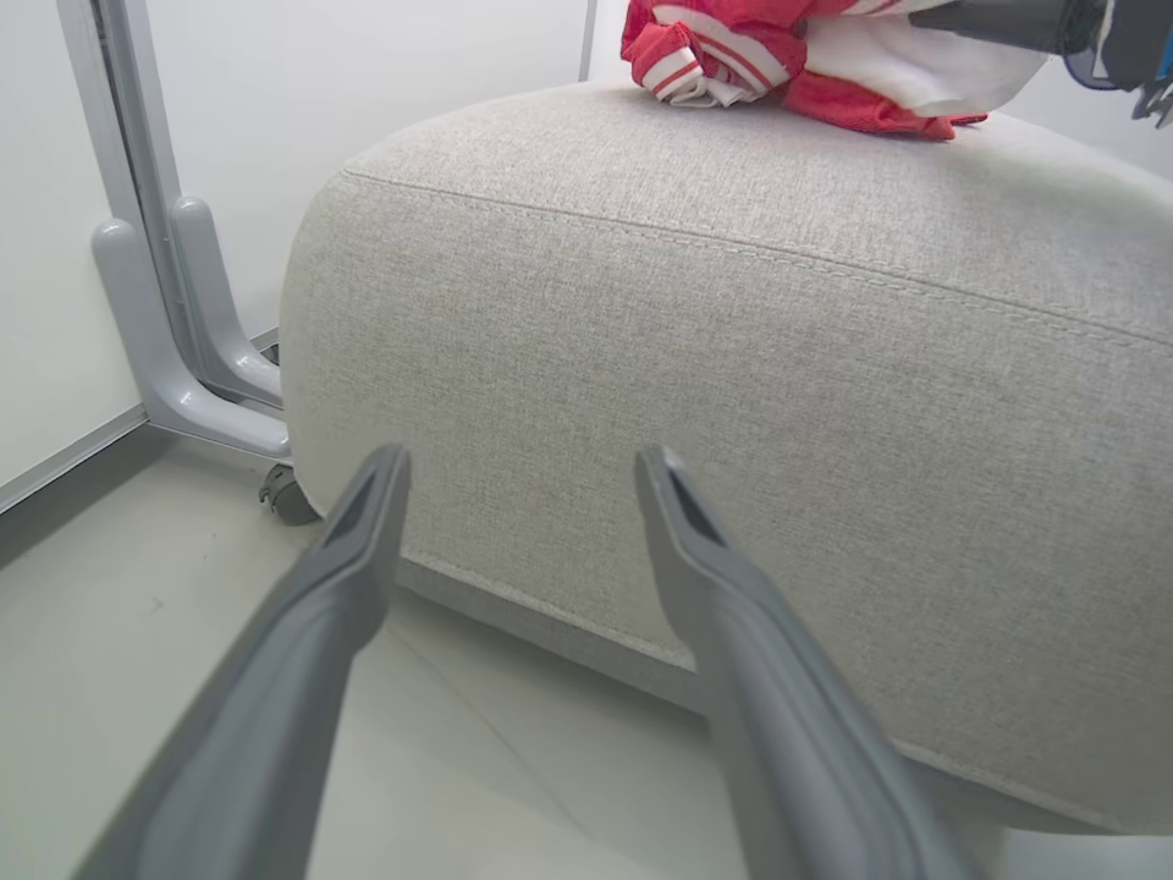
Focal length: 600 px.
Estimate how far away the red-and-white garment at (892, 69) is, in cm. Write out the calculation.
Actual span ≈ 19.8 cm
Edges: (632, 69), (1036, 69)
Apparent span = 1036 − 632 = 404 px
Depth = focal length × actual span ÷ apparent span = 600 × 19.8 ÷ 404 = 29.4 cm
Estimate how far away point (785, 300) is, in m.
0.229
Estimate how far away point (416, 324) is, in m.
0.285
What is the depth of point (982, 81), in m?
0.277
